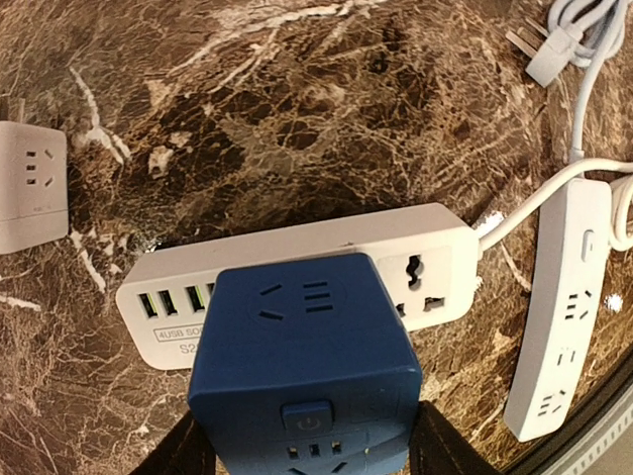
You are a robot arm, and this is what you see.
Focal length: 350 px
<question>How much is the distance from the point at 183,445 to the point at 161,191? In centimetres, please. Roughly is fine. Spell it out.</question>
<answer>thirteen centimetres</answer>
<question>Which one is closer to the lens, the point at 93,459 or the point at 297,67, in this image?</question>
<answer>the point at 297,67</answer>
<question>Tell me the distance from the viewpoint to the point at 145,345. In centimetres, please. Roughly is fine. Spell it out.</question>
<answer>fourteen centimetres</answer>
